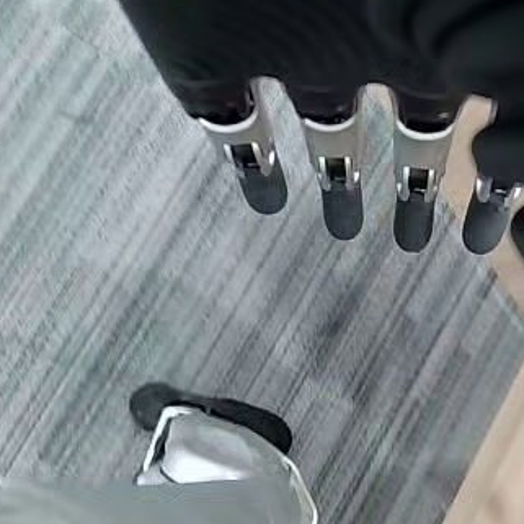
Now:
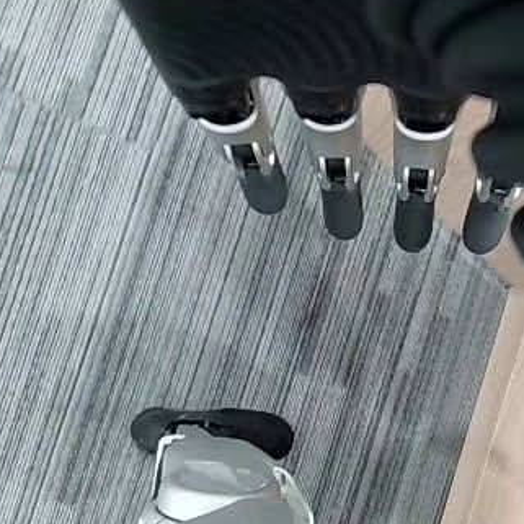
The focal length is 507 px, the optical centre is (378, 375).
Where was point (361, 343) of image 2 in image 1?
[378, 362]
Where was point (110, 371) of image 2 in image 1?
[122, 337]
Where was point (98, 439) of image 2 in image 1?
[95, 404]
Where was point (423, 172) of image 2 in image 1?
on the gripper
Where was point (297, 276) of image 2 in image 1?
[329, 282]
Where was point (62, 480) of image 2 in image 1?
[49, 438]
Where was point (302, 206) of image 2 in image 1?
hidden
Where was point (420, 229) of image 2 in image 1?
on the gripper
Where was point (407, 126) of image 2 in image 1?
on the gripper
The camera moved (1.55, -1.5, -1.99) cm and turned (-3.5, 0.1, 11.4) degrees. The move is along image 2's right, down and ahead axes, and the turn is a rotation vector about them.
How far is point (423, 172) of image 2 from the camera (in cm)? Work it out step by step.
Same point in image 1: it moves with the camera, so can't triangulate
Depth by eye ≈ 15.0 cm
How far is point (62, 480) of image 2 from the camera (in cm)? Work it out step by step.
Same point in image 1: (49, 438)
Lens distortion: small
Corrected for the turn = (49, 438) rotated by (3.5, -0.1, -11.4) degrees = (67, 470)
Parallax in y = 470 - 480 = -10 px
Pixels from centre = 470 - 375 = 95 px
Depth = (focal length × move down - pixels from centre × move ahead) / parallax = (507 × (-1.5) - 95 × (-1.99)) / (-10) = (-760.5 - (-189.05)) / (-10) = -571.45 / (-10) = 57.1 cm
